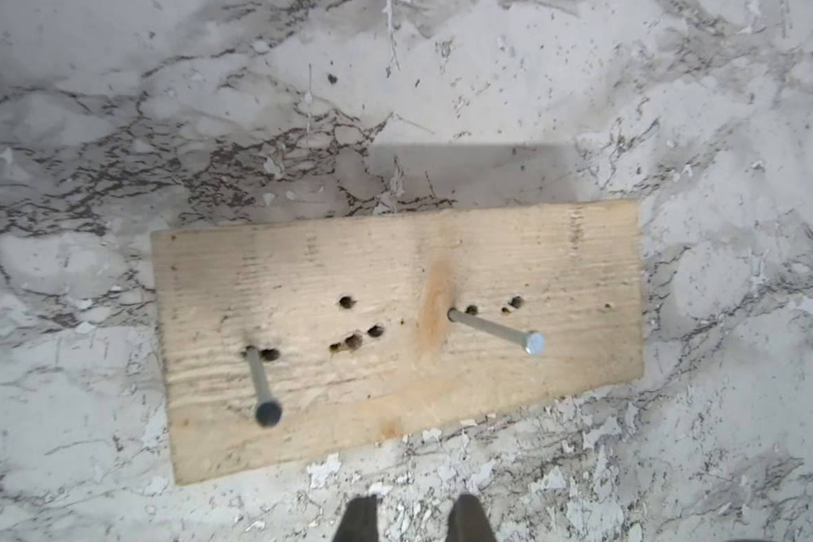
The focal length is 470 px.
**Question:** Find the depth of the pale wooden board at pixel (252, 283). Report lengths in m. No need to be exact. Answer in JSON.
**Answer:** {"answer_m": 0.16}

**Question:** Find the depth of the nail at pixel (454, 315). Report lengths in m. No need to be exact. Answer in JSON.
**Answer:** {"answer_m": 0.18}

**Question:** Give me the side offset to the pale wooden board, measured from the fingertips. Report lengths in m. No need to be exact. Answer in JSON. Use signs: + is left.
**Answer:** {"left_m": 0.05}

